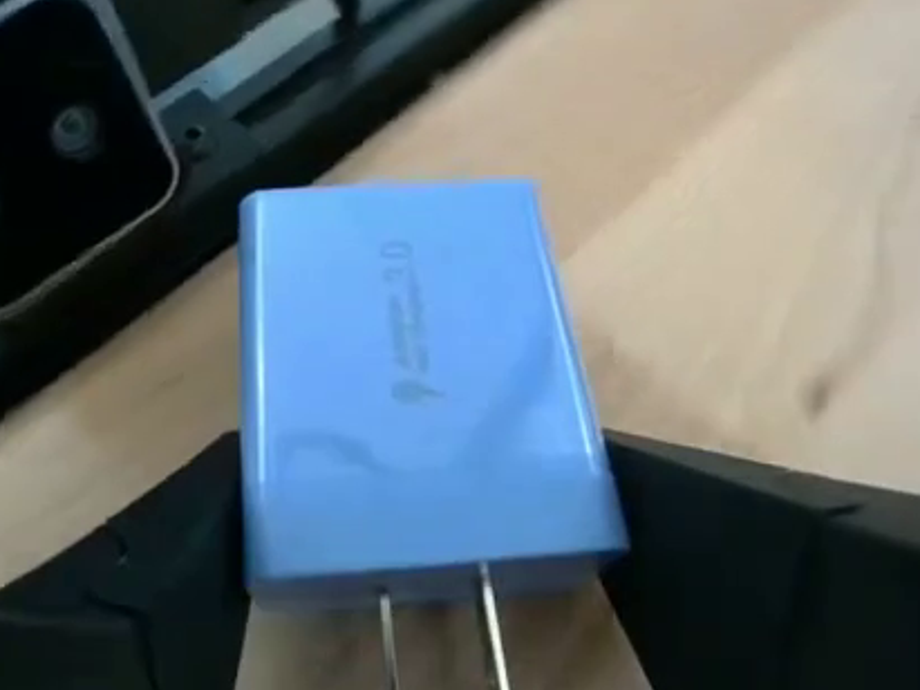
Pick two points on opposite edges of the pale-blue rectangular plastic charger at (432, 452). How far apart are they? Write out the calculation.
True size ≈ 4.4 cm
Edge pixels: (242, 460), (602, 445)
Size in the image = sqrt((602 - 242)^2 + (460 - 445)^2) = 360 px
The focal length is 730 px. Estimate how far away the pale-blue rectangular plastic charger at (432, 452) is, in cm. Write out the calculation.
Depth = focal length * true size / size in the image = 730 * 4.4 / 360 = 8.9 cm
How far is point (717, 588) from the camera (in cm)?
7.0
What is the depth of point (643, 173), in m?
0.141
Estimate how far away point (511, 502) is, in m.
0.084
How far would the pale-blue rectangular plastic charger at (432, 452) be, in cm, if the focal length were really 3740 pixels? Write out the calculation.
Depth = focal length * true size / size in the image = 3740 * 4.4 / 360 = 45.7 cm
